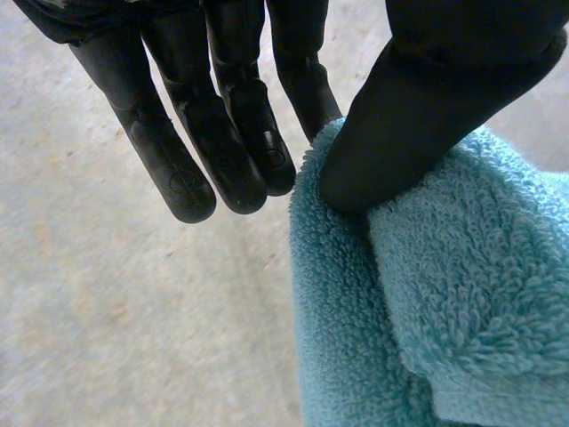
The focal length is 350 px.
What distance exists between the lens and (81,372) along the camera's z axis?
62.2 centimetres

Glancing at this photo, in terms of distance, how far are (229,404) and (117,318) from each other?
0.897ft

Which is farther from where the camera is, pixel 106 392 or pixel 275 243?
pixel 275 243

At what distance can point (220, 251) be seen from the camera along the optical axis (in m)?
0.748

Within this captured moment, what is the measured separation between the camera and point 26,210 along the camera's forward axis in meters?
0.650

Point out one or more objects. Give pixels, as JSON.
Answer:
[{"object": "towel", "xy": [427, 303]}]

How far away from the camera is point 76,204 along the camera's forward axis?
0.677 meters

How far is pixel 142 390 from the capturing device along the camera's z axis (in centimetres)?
64.3

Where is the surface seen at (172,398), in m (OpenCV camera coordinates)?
(-0.214, 0.343, 0.655)

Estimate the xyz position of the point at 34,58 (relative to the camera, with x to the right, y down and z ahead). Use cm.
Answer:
(-51.8, -32.7, 71.4)

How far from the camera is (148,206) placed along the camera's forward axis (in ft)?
2.354

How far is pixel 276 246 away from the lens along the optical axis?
78.8 centimetres

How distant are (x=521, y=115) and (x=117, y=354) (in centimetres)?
116.7

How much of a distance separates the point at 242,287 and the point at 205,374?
0.183 meters

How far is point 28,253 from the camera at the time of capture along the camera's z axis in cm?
63.7

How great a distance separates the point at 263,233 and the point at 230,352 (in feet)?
0.849
